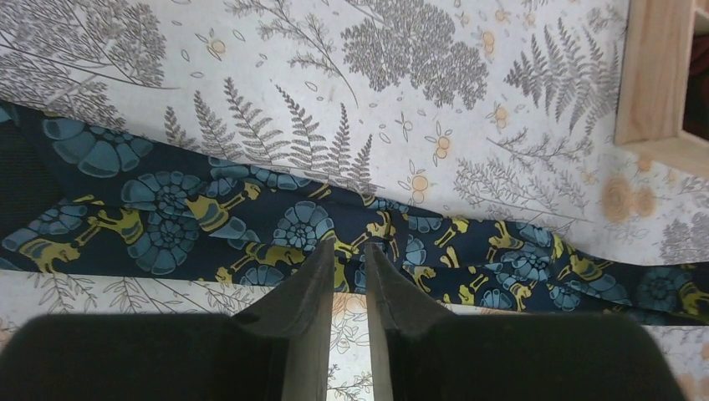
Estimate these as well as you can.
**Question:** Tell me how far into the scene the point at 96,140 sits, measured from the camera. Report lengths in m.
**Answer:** 0.181 m

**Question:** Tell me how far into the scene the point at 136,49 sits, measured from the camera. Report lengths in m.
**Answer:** 0.195 m

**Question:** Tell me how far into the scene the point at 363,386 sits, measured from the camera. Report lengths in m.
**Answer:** 0.240 m

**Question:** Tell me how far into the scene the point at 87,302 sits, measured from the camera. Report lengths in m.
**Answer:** 0.185 m

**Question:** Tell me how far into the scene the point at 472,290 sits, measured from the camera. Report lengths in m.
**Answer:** 0.261 m

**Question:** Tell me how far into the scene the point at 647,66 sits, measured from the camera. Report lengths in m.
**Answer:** 0.319 m

